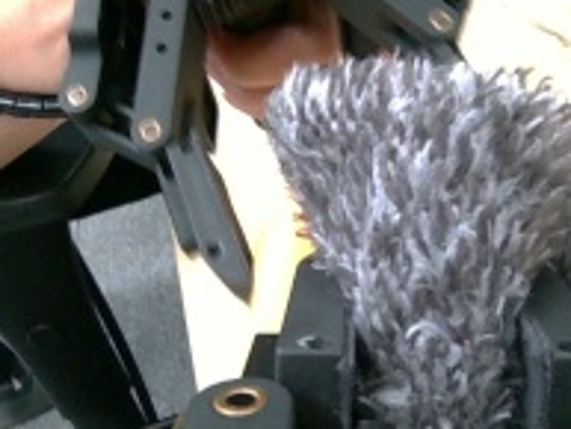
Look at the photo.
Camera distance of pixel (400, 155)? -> 7.9 centimeters
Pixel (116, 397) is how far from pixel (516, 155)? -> 48.2 centimeters
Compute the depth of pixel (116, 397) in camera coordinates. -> 50.9 centimeters
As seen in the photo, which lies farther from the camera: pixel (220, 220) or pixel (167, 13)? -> Pixel (167, 13)
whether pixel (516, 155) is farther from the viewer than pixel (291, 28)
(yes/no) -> No
